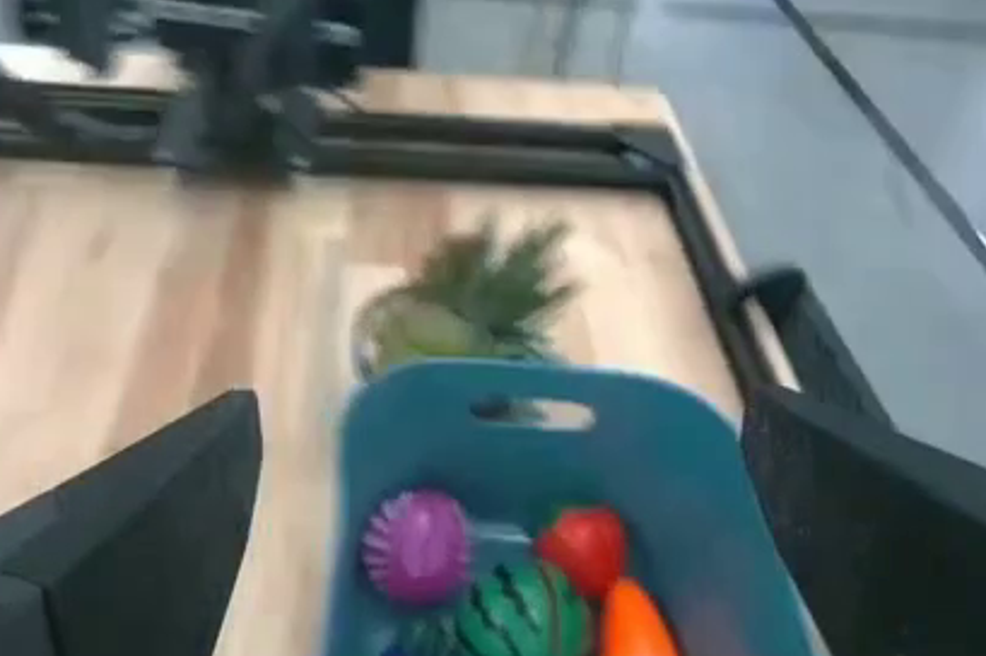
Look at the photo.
What distance is the carrot from the robot's fingertips, in centimeters?
30.3 cm
Vertically, in the tool's frame, how far is it from the tool tip's line to the strawberry, in centimeters?
Down 20.4 cm
how far r the fingers from the striped watermelon
Give it in centimeters.
27.2 cm
What lateral offset separates the strawberry from the gripper's fingertips, in centimeters?
Right 6.5 cm
